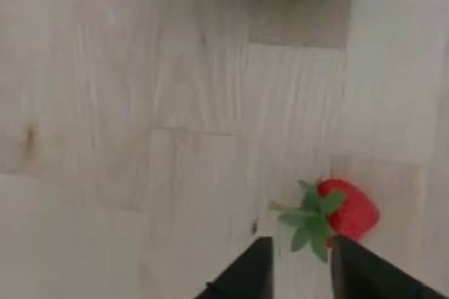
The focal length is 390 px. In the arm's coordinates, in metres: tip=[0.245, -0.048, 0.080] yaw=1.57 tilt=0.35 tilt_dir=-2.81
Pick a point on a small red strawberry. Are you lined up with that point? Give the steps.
Small red strawberry: at (335, 212)
Where the gripper would land: (304, 219)
Gap right in the picture ~ 0.014 m
Gap up in the picture ~ 0.004 m
Picture right, in the arm's axes = (cos(yaw), sin(yaw)) = (cos(1.57), sin(1.57)) = (0.001, 1.000)
Picture up, in the arm's axes = (-sin(yaw), cos(yaw)) = (-1.000, 0.001)
Move = gap right * picture right + gap up * picture up = 0.014 * (0.001, 1.000) + 0.004 * (-1.000, 0.001) = (-0.004, 0.014) m
Target = tip + move = (0.245, -0.048) + (-0.004, 0.014) = (0.241, -0.034) m
Length of the move = sqrt((-0.004)**2 + 0.014**2) = 0.015 m
Lined up (within 0.02 m)? 0.015 < 0.02, so yes
